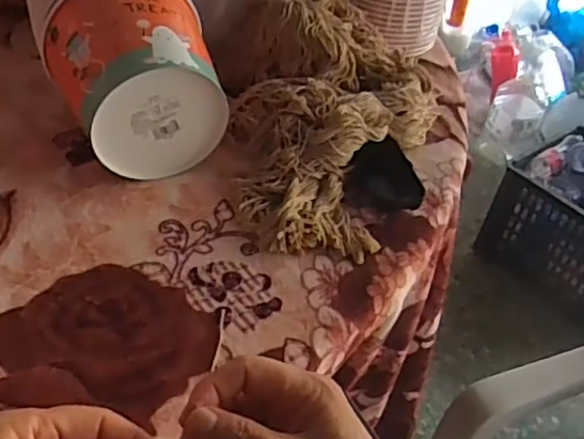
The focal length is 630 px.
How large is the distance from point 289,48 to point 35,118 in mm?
288

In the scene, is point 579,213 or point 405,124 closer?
point 405,124

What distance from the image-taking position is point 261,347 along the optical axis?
496 mm

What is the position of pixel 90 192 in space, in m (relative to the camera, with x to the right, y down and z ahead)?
(-0.193, -0.025, 0.608)

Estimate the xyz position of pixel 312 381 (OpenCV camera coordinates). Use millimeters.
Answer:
(10, 81, 311)

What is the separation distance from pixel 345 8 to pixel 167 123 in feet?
0.951

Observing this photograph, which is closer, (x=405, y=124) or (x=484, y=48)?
(x=405, y=124)

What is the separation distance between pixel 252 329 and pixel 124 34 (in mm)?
283

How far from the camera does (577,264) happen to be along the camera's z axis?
1502 millimetres

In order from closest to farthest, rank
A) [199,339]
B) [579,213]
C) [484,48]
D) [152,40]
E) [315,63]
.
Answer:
[199,339] < [152,40] < [315,63] < [579,213] < [484,48]

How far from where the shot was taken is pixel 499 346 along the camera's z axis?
58.55 inches

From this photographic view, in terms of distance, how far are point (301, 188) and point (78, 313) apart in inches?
9.48

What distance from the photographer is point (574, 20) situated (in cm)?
236.7

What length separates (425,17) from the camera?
2.808 feet

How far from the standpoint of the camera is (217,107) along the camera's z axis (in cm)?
61.1

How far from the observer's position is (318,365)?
0.504m

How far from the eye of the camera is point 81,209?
0.591m

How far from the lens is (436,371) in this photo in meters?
1.408

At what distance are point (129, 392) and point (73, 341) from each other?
6.5 centimetres

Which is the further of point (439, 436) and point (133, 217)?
point (439, 436)

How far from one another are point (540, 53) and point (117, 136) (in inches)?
72.15

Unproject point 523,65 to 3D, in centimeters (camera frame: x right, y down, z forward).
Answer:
(73.9, -48.9, 204.5)

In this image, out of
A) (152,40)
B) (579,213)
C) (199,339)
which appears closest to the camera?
(199,339)
